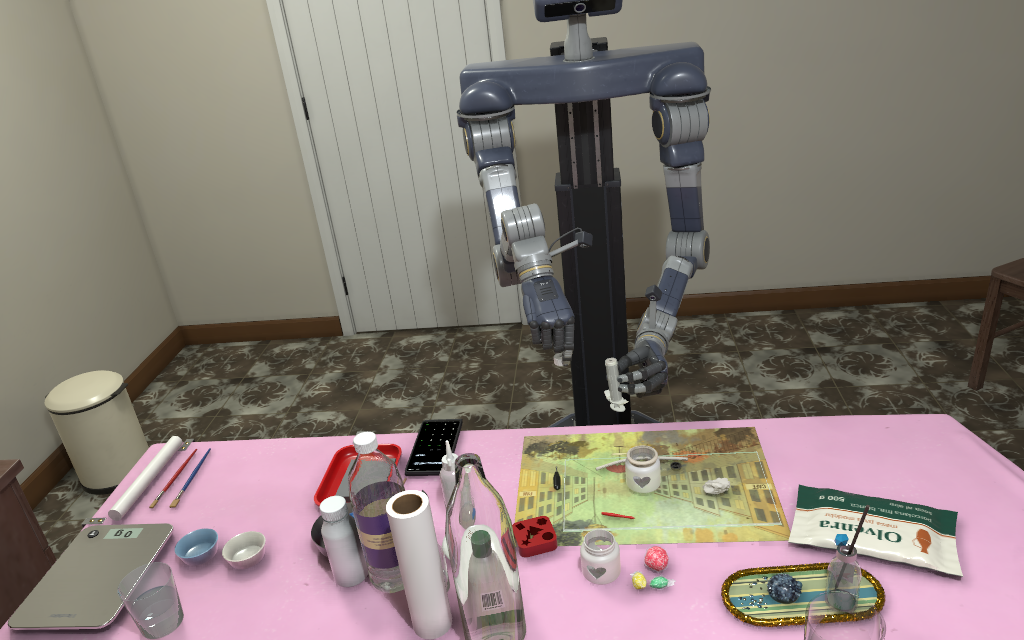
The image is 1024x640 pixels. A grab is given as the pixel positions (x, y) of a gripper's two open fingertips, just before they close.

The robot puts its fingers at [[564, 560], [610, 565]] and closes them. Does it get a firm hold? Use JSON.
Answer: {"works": false, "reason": "finger_hits_object"}

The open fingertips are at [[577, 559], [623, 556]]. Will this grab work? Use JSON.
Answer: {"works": true}

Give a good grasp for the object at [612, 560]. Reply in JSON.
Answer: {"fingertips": [[571, 568], [632, 557]]}

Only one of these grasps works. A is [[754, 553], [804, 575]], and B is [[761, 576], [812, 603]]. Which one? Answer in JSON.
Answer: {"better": "B", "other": "misses"}

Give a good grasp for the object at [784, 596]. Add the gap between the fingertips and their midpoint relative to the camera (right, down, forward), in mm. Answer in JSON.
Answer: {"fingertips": [[759, 588], [809, 598]], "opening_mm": 66, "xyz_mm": [372, 373, 1062]}

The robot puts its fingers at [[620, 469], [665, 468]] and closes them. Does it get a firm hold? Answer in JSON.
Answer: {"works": true}

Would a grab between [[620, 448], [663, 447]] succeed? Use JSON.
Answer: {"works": false, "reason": "misses"}

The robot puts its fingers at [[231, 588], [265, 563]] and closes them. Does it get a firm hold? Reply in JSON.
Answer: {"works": false, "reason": "finger_hits_object"}

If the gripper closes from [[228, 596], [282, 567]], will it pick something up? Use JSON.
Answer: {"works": false, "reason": "misses"}

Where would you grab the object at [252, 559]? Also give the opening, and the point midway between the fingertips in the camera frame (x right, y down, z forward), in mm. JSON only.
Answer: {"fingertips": [[227, 580], [278, 551]], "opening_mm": 87, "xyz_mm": [-408, 388, 1228]}

